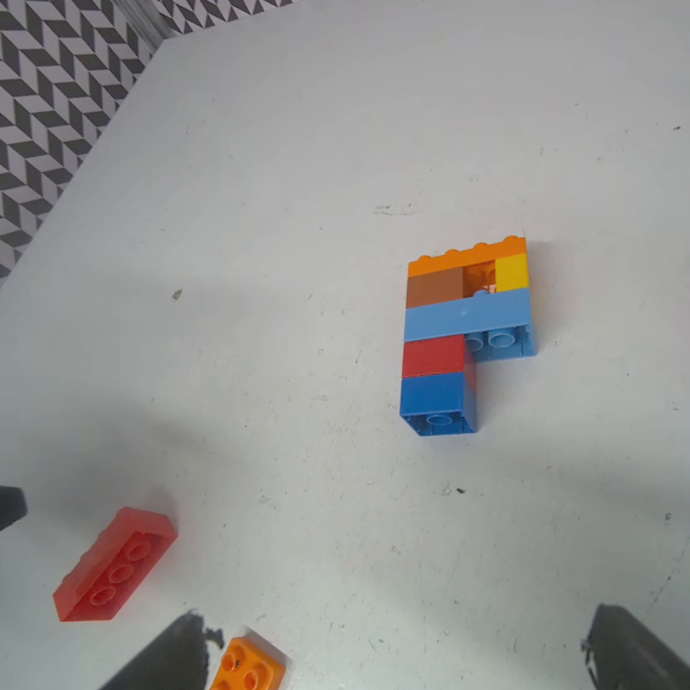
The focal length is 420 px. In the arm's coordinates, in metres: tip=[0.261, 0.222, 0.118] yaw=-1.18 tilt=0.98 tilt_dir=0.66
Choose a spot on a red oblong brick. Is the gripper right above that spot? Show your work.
Red oblong brick: at (115, 564)
Spot straight below the gripper: (474, 626)
Error right in the picture ≈ -0.203 m
Error up in the picture ≈ 0.027 m
Picture right, in the arm's axes = (cos(yaw), sin(yaw)) = (cos(-1.18), sin(-1.18)) = (0.381, -0.925)
Picture up, in the arm's axes = (-sin(yaw), cos(yaw)) = (0.925, 0.381)
Move = error right × picture right + error up × picture up = -0.203 × (0.381, -0.925) + 0.027 × (0.925, 0.381) = (-0.052, 0.198) m
Goal = tip + move = (0.261, 0.222) + (-0.052, 0.198) = (0.209, 0.420) m
Length of the move = √((-0.052)² + 0.198²) = 0.205 m
Lined up (within 0.02 m)? 0.205 ≥ 0.02, so no
